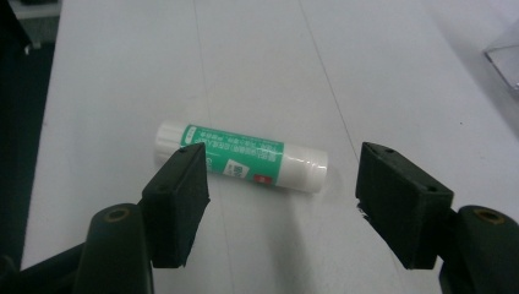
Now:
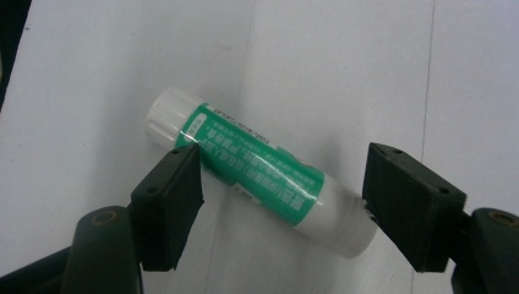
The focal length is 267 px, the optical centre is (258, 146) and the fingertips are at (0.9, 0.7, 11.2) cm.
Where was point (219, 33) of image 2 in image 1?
[185, 88]
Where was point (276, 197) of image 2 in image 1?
[257, 158]
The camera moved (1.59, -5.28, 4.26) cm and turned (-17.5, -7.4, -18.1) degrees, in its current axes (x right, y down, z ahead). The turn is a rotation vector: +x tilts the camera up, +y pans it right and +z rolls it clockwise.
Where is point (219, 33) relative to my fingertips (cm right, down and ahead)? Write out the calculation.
Match in image 1: (185, 88)
Lens distortion: small
Without the rotation = (185, 88) rotated by (17.5, 7.4, 18.1) degrees = (251, -20)
Disparity in y = -20 - 33 = -53 px
Pixels from centre = -20 - 146 = -166 px
Depth = (focal length * move down - pixels from centre * move ahead) / disparity = (267 * (-5.28) - (-166) * 4.26) / (-53) = (-1409.76 - (-707.16)) / (-53) = -702.6 / (-53) = 13.3 cm
Right of the camera = (x - centre x) * depth / focal length = (219 - 258) * 13.3 / 267 = -1.9 cm
Down from the camera = (y - centre y) * depth / focal length = (33 - 146) * 13.3 / 267 = -5.6 cm
Offset = (right, down, depth) - fingertips = (-1.9, -5.6, 13.3) - (0.9, 0.7, 11.2) = (-2.8, -6.3, 2.1) cm
Would the fingertips close on that exact spot? no
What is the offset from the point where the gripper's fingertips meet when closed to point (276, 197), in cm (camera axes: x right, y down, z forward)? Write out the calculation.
Match in image 1: (257, 158)
Lens distortion: small
Without the rotation = (257, 158) rotated by (17.5, 7.4, 18.1) degrees = (301, 81)
Disparity in y = 81 - 197 = -116 px
Pixels from centre = 81 - 146 = -65 px
Depth = (focal length * move down - pixels from centre * move ahead) / disparity = (267 * (-5.28) - (-65) * 4.26) / (-116) = (-1409.76 - (-276.9)) / (-116) = -1132.86 / (-116) = 9.8 cm
Right of the camera = (x - centre x) * depth / focal length = (276 - 258) * 9.8 / 267 = 0.7 cm
Down from the camera = (y - centre y) * depth / focal length = (197 - 146) * 9.8 / 267 = 1.9 cm
Offset = (right, down, depth) - fingertips = (0.7, 1.9, 9.8) - (0.9, 0.7, 11.2) = (-0.2, 1.2, -1.4) cm
Would the fingertips close on that exact spot? yes
